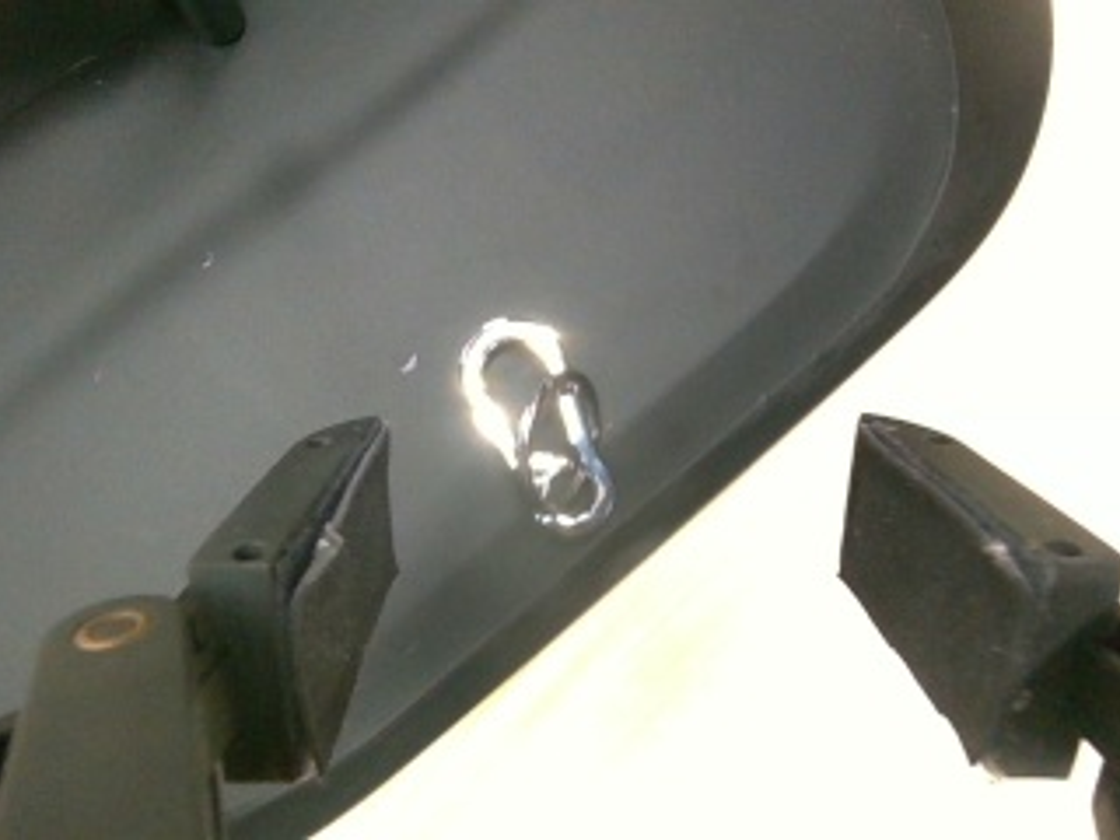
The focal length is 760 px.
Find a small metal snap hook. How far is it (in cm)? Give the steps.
Location: (544, 442)
Opposite edges: (484, 330), (603, 515)
Size in pixels = √((603 - 484)² + (515 - 330)²) = 220 px
True size ≈ 4.8 cm
Distance = focal length · true size / size in pixels = 760 · 4.8 / 220 = 16.6 cm
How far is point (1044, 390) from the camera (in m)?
0.18
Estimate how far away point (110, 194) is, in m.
0.16
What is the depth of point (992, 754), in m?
0.07
